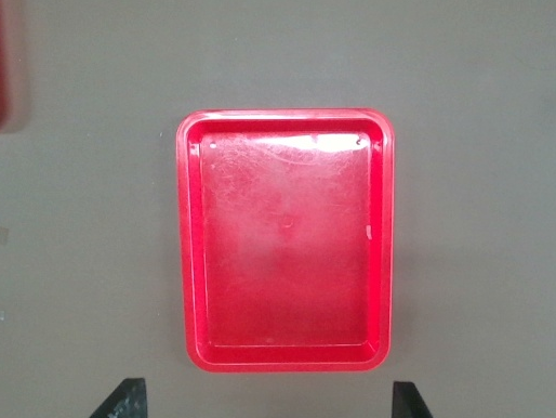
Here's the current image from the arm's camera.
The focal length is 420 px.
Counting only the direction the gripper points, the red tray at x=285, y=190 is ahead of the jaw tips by 392 mm.
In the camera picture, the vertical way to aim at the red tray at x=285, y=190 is up.
